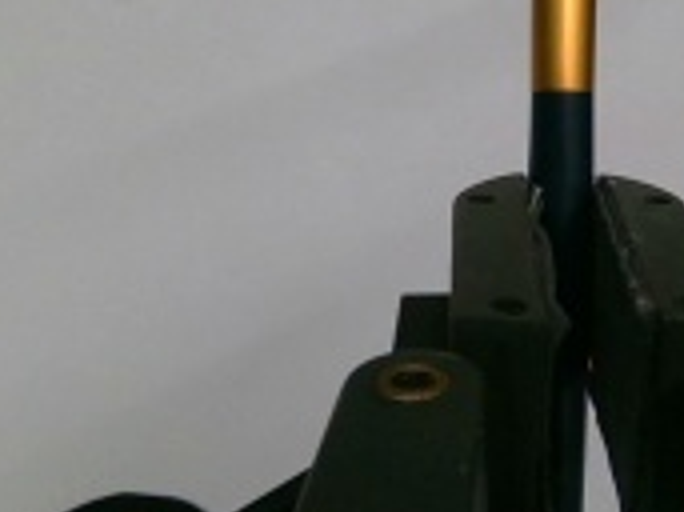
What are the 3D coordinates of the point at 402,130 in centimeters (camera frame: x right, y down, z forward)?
(1.6, -3.3, 22.5)

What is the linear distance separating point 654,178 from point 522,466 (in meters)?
0.165

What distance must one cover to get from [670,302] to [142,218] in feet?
0.514

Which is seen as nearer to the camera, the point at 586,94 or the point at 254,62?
the point at 586,94

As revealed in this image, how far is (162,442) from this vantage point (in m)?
0.185

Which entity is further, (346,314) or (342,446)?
(346,314)

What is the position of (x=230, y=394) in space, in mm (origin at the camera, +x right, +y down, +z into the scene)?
(-23, 29, 190)

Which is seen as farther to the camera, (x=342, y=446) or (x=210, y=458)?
(x=210, y=458)

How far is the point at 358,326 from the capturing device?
0.198 m

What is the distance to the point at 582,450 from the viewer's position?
0.092 metres

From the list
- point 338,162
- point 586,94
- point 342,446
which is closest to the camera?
point 342,446

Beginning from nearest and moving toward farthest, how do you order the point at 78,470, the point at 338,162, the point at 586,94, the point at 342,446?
the point at 342,446, the point at 586,94, the point at 78,470, the point at 338,162

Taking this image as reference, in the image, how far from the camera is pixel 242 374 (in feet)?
0.632

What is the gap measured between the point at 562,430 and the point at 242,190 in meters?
0.138

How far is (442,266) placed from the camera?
0.676 feet

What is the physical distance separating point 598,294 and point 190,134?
153 millimetres

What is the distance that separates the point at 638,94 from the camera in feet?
0.767

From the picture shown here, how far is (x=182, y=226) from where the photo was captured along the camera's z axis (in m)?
0.210

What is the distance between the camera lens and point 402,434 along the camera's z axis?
2.58 inches

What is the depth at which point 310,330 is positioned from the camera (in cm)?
19.8

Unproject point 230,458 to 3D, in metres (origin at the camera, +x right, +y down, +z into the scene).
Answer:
(-0.022, 0.041, 0.184)

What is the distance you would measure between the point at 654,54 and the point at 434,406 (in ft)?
0.673

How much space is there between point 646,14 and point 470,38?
0.056 metres
